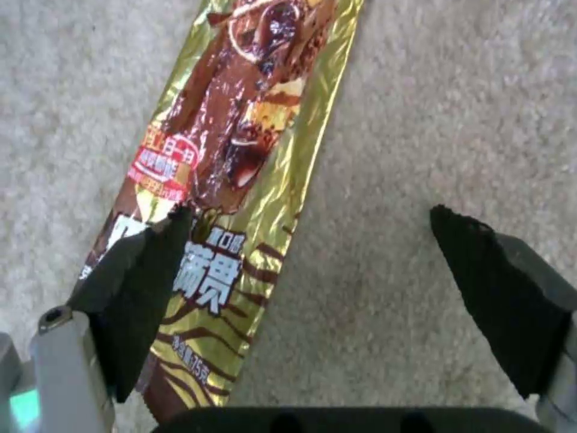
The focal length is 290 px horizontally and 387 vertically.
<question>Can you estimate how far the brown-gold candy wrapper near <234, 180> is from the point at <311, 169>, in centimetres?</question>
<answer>about 3.3 cm</answer>
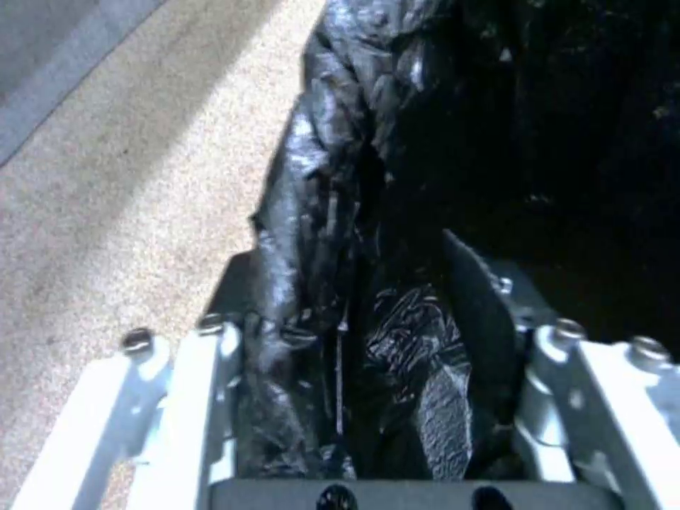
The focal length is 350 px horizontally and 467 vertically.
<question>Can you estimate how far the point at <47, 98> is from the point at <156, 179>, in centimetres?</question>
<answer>about 14.3 cm</answer>
